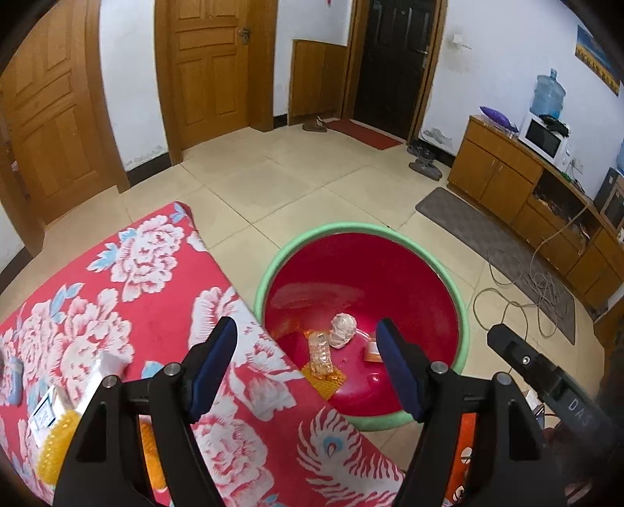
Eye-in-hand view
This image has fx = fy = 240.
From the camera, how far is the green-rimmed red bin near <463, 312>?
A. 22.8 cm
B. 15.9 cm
A.
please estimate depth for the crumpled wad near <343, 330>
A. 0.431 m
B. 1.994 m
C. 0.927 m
A.
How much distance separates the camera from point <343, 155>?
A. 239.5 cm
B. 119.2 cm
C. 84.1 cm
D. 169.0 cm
D.
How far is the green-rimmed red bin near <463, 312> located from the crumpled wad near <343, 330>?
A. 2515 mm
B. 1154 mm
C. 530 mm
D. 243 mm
D.
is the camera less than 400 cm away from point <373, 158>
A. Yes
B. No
A.
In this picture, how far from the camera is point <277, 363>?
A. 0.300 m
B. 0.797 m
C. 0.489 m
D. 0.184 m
D.
